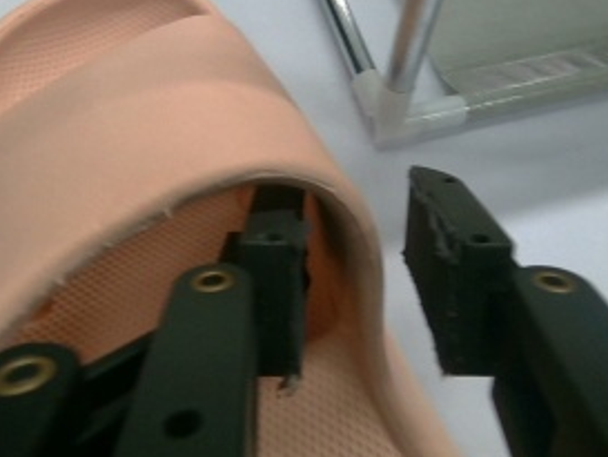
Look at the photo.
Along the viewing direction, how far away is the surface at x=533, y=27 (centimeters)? 19.7
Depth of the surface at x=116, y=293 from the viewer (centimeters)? 13.3
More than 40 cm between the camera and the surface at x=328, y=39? no
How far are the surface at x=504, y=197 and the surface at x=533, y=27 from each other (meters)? 0.086
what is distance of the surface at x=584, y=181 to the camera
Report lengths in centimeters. 16.8
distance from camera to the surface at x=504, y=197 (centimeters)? 16.4
